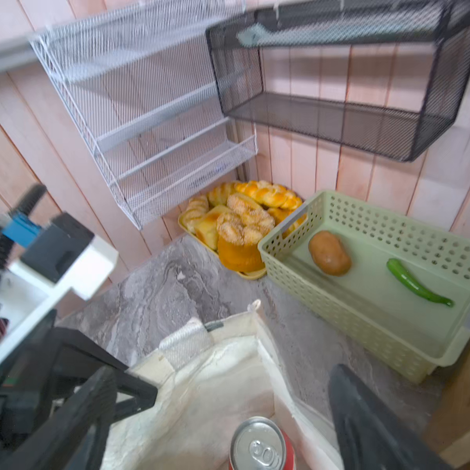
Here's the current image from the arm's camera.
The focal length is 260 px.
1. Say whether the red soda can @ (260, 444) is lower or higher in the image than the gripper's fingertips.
Lower
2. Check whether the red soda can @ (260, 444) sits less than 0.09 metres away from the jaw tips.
No
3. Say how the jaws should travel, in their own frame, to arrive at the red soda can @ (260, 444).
Right: 0.041 metres, down: 0.200 metres, forward: 0.077 metres
